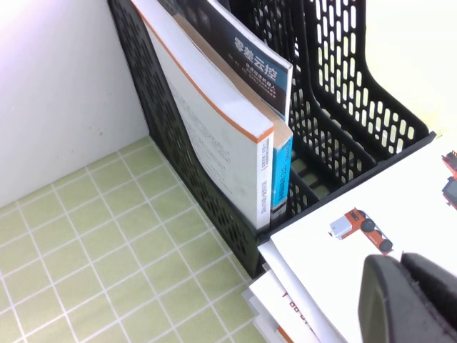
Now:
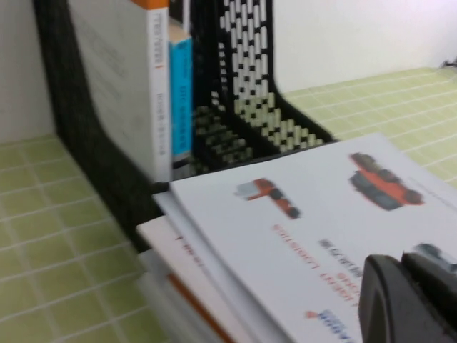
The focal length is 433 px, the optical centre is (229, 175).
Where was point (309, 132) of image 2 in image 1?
[400, 118]
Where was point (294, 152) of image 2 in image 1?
[384, 168]
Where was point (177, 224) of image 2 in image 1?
[281, 280]
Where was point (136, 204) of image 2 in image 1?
[239, 234]
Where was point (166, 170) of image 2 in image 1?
[265, 220]
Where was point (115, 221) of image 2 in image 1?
[219, 229]
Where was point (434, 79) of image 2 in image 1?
out of view
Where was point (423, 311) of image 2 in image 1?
on the gripper
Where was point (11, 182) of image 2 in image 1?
[125, 201]
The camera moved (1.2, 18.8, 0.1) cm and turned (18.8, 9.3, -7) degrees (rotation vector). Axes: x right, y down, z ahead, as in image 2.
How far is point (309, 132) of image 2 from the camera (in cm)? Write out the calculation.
In image 1: (400, 118)
Lens distortion: small
With the camera's turn undone = (400, 118) rotated by (-18.8, -9.3, 7) degrees = (322, 277)
Shift in y = 277 - 132 = 145 px
Pixels from centre = 277 - 175 = 102 px
Depth = (focal length · move down - pixels from centre · move ahead) / shift = (433 · 18.8 - 102 · 0.1) / 145 = (8140.4 - 10.2) / 145 = 8130.2 / 145 = 56.1 cm
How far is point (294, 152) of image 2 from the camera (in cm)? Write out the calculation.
In image 1: (384, 168)
Lens distortion: small
With the camera's turn undone = (384, 168) rotated by (-18.8, -9.3, 7) degrees = (305, 327)
Shift in y = 327 - 152 = 175 px
Pixels from centre = 327 - 175 = 152 px
Depth = (focal length · move down - pixels from centre · move ahead) / shift = (433 · 18.8 - 152 · 0.1) / 175 = (8140.4 - 15.2) / 175 = 8125.2 / 175 = 46.4 cm
